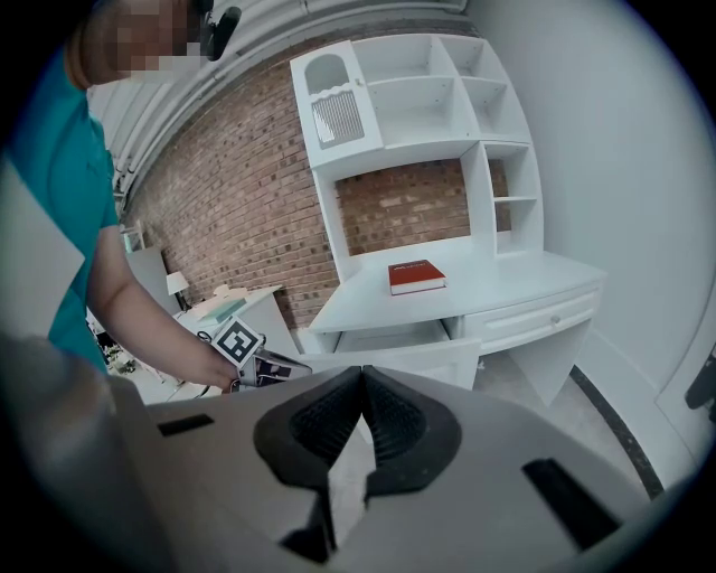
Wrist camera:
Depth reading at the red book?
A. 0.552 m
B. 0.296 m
A
